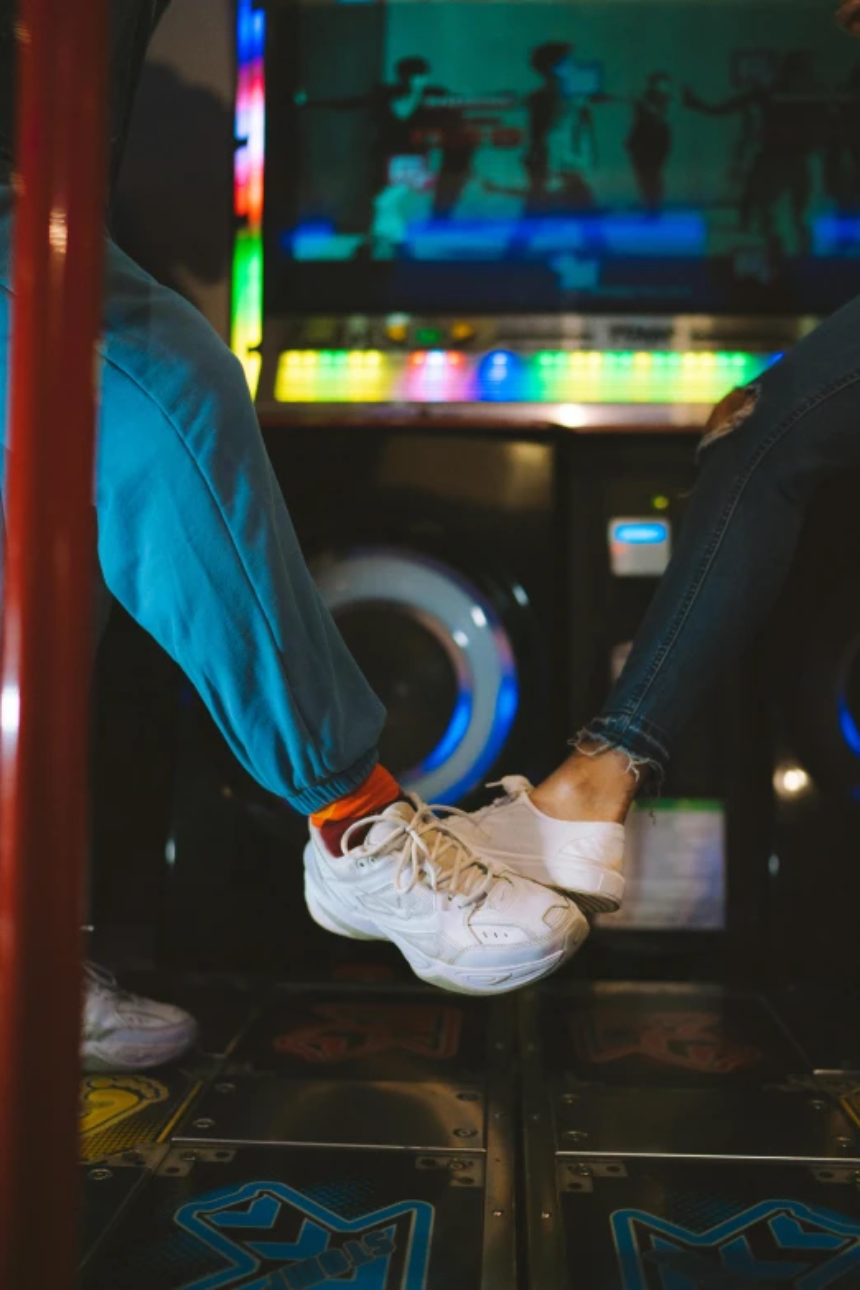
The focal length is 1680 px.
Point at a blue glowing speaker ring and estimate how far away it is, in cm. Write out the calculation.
Pixel: (457, 641)
Edge pixels: (384, 546), (493, 763)
Apparent span = sqrt((493 - 384)^2 + (763 - 546)^2) = 243 px
Actual span ≈ 30.9 cm
Depth = focal length * actual span / apparent span = 1680 * 30.9 / 243 = 213.6 cm
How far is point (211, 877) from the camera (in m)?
2.112
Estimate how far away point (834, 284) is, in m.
2.388
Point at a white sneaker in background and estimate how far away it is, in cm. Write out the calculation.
Pixel: (440, 905)
Edge pixels: (305, 849), (569, 954)
Apparent span = sqrt((569 - 305)^2 + (954 - 849)^2) = 284 px
Actual span ≈ 26.0 cm
Depth = focal length * actual span / apparent span = 1680 * 26.0 / 284 = 153.8 cm
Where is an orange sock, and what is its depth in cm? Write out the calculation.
Pixel: (356, 808)
Edge pixels: (323, 834), (394, 778)
Apparent span = sqrt((394 - 323)^2 + (834 - 778)^2) = 90 px
Actual span ≈ 8.3 cm
Depth = focal length * actual span / apparent span = 1680 * 8.3 / 90 = 154.9 cm
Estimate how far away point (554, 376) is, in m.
2.341
